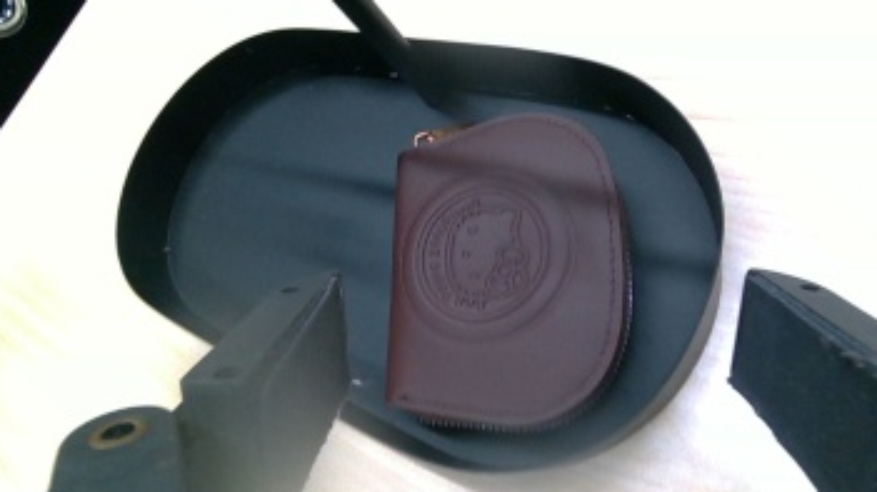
Estimate the brown leather zip pouch's real width, not how big it looks in the image. 8.2 cm.
